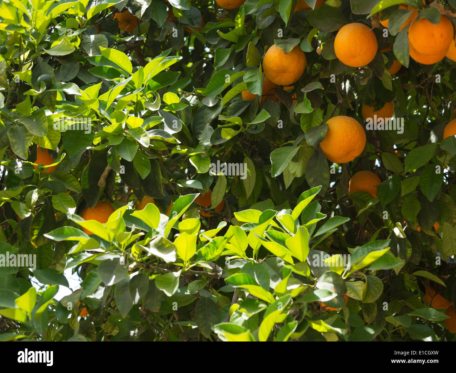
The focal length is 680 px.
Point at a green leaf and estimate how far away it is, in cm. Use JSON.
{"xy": [317, 171], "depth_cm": 105.7}
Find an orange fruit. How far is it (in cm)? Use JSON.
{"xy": [343, 139], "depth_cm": 103.7}
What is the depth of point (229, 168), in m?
1.189
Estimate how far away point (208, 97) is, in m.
1.111
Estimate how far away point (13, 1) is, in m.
1.053
